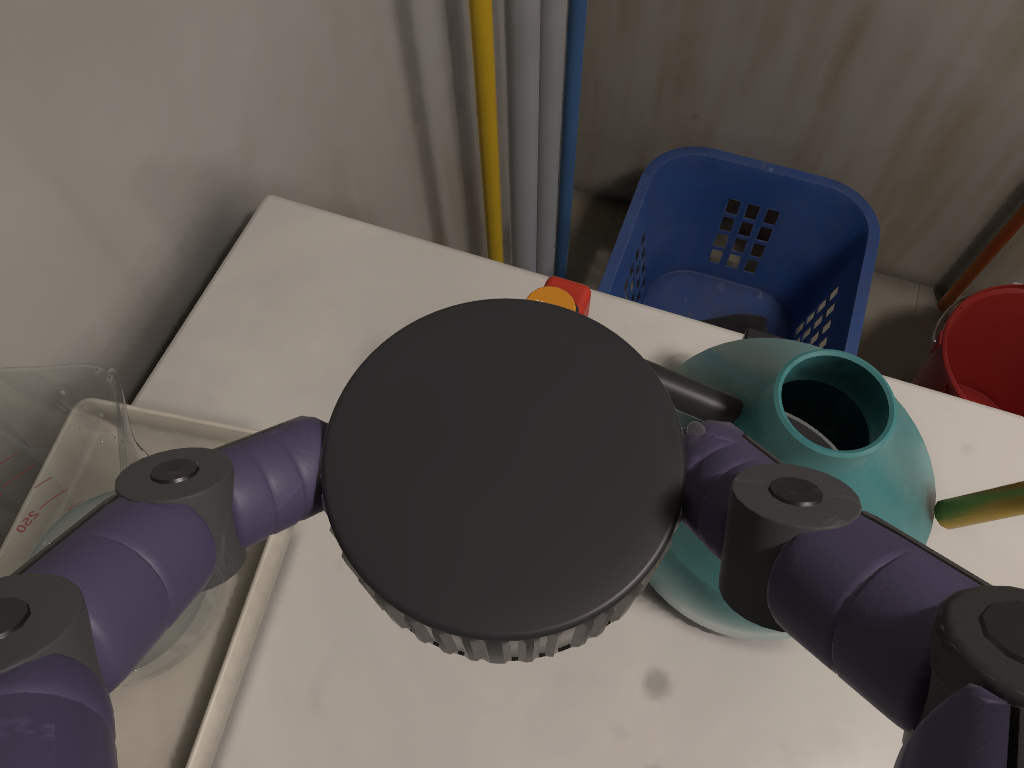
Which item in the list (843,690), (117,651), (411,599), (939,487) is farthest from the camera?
(939,487)

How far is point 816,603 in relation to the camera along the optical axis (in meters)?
0.10

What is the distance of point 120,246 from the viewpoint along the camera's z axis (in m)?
0.48

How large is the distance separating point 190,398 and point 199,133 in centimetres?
17.7

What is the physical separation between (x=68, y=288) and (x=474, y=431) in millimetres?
414

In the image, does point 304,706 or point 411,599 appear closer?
point 411,599

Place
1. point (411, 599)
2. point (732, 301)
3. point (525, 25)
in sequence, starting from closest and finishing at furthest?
1. point (411, 599)
2. point (525, 25)
3. point (732, 301)

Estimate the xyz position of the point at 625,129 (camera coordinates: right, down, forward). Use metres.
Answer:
(0.208, -0.467, 1.448)

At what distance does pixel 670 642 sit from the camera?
41.7 centimetres

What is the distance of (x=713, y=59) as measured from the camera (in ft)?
4.12

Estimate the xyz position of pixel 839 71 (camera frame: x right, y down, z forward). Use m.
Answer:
(0.497, -0.474, 1.196)

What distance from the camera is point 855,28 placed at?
112.9 cm

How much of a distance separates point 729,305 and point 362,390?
144.9 cm

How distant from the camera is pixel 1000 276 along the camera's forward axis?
56.38 inches

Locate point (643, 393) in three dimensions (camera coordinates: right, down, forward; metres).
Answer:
(0.022, 0.002, 0.129)

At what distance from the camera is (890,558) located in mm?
95

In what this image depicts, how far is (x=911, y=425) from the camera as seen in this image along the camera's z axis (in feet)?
1.24

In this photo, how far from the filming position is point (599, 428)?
12.6 centimetres

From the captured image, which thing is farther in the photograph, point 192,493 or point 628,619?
point 628,619

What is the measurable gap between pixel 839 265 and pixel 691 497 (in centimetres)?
133.1

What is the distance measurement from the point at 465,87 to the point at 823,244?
720 millimetres

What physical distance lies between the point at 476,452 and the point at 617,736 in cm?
32.4

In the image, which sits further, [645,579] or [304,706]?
[304,706]
